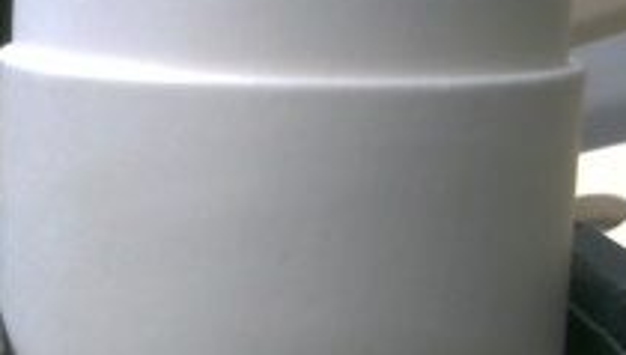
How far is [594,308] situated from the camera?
3.24 inches

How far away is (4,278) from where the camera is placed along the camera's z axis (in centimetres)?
6.8

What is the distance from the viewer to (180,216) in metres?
0.055

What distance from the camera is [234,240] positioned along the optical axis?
0.056 metres

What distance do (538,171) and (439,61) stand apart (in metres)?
0.016

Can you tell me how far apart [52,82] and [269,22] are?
0.021 m

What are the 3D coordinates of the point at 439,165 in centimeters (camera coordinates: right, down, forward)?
(1.1, -0.1, 5.9)

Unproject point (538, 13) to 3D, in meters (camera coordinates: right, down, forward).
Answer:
(0.020, -0.015, 0.065)

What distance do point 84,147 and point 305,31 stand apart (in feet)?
0.073

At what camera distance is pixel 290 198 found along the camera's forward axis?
0.055m

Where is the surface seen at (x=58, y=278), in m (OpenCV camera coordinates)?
(-0.025, 0.010, 0.060)

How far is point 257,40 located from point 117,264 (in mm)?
24

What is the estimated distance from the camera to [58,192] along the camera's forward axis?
0.059 meters

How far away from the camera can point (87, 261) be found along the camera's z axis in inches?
2.30

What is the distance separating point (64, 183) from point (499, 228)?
41 mm

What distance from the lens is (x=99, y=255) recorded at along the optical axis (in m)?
0.058

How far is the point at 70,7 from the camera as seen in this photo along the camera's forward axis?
5.8 centimetres

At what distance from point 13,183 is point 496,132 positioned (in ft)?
0.157
